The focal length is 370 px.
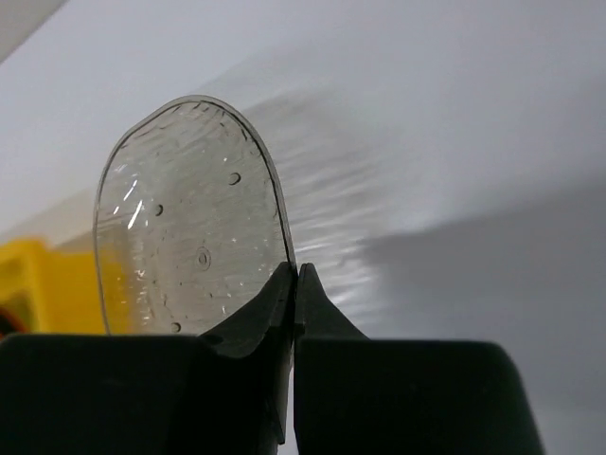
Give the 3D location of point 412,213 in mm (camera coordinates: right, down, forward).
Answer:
(45, -5, 167)

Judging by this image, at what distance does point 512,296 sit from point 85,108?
1.003ft

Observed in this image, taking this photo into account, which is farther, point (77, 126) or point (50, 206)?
point (50, 206)

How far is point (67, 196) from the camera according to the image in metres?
0.29

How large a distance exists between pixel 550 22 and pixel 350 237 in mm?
117

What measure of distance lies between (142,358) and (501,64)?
0.542ft

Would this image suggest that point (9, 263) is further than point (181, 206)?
Yes

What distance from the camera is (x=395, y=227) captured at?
0.560 ft

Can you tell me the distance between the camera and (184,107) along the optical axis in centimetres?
18.4

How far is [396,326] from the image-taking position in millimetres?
172

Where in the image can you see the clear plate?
(189, 227)

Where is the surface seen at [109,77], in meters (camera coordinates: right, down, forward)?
(-0.144, -0.105, 0.262)

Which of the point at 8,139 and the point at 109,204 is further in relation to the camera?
the point at 8,139

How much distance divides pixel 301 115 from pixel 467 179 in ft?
0.29

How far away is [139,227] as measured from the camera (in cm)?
20.5

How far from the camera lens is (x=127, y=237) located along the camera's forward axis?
21.0 cm

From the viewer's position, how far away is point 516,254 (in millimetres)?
148

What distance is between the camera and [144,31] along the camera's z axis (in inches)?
9.58
